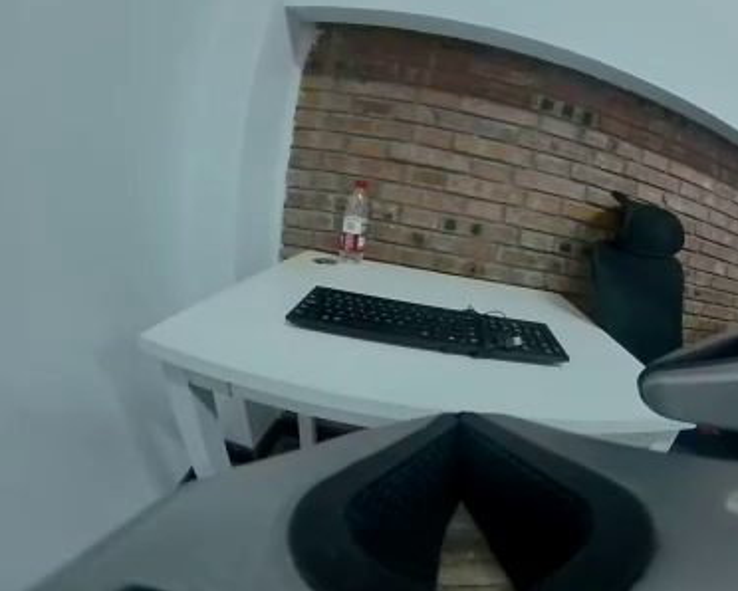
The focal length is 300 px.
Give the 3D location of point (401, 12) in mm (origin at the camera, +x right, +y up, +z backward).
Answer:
(37, 680, -553)

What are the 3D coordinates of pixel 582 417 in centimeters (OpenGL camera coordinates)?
(24.7, -15.6, -28.9)

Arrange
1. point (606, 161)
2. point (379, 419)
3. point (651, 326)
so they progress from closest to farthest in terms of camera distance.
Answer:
point (379, 419)
point (651, 326)
point (606, 161)

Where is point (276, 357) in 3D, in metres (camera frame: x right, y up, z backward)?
(-0.116, -0.078, -0.383)

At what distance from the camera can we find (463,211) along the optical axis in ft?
2.62

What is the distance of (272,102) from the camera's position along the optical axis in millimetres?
719

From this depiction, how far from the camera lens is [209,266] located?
0.78 m

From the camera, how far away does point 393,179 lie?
81.4 cm

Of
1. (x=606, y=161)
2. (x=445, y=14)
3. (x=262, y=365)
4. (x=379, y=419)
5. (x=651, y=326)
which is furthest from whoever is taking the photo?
(x=606, y=161)

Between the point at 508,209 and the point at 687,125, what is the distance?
736 millimetres

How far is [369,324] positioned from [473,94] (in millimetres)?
707

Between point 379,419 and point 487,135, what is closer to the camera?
point 379,419

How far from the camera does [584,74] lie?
59.2 centimetres

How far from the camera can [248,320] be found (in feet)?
1.54

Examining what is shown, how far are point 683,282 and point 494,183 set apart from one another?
72.6 centimetres

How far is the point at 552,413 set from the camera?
0.30 meters

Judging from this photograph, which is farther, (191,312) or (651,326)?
(651,326)

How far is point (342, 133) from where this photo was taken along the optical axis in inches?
31.75

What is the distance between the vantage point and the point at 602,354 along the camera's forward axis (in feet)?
1.44

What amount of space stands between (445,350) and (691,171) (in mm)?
1076

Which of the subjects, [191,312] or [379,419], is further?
[191,312]

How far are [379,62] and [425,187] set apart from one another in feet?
1.29

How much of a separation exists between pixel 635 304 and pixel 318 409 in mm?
779
